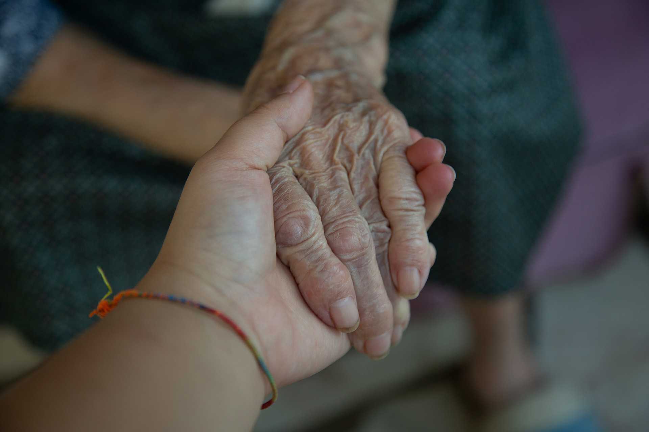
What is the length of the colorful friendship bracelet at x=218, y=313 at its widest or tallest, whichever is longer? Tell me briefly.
Looks like 72 mm.
